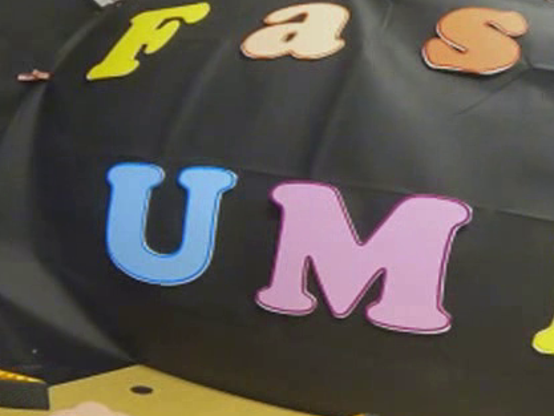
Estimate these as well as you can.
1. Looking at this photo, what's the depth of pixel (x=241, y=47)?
94.3 centimetres
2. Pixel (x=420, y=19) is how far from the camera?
76.7 centimetres
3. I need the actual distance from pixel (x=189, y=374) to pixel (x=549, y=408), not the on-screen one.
83.0 centimetres
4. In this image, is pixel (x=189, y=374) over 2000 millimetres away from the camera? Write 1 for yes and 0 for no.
0
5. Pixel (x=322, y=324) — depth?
74.2 centimetres
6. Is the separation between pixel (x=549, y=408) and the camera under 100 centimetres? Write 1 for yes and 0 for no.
1
